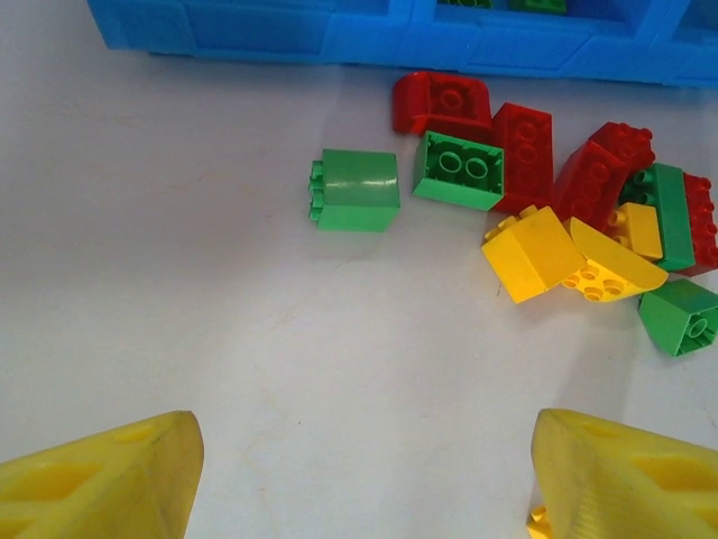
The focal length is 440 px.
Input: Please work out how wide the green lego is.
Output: 4.5 cm
